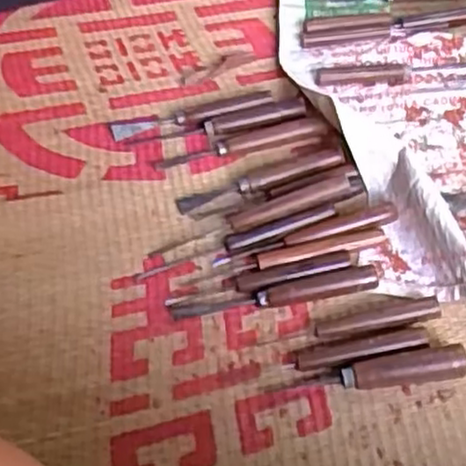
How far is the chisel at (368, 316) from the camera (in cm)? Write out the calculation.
Endpoints: (310, 332), (440, 306)
Physical span ≈ 11.2 cm
Span in the image = √((440 − 310)² + (332 − 306)²) = 133 px
Focal length ≈ 700 px
Depth = focal length × physical span ÷ span in the image = 700 × 11.2 ÷ 133 = 58.9 cm
